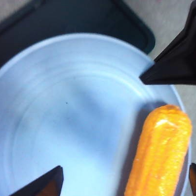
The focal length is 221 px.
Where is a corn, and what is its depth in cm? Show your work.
Position in the image: (158, 166)
Edge pixels: (132, 165), (178, 178)
Apparent size = √((178 − 132)² + (178 − 165)²) = 48 px
Real size ≈ 4.9 cm
Depth = focal length × real size ÷ apparent size = 221 × 4.9 ÷ 48 = 22.6 cm
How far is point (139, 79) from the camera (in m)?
0.240
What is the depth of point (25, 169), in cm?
20.0
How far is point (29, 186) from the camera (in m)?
0.097
